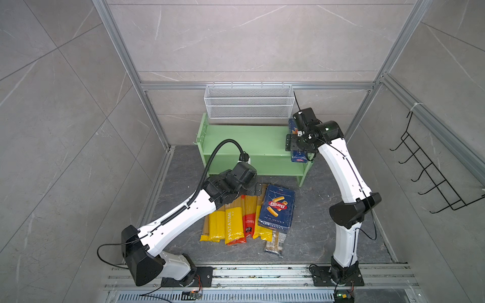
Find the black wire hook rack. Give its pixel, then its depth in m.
(455, 202), 0.593 m
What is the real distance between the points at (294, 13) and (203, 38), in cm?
37.6
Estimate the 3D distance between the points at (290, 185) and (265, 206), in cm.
25.6
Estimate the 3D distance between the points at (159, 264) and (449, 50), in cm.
110.6
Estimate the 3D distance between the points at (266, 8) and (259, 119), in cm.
52.8
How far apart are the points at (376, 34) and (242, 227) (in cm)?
101.3
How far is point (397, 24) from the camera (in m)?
0.756
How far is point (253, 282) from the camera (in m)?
0.742
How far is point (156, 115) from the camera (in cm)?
108.1
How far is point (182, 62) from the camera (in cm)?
85.8
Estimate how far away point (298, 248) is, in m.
0.825
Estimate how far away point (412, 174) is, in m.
0.763
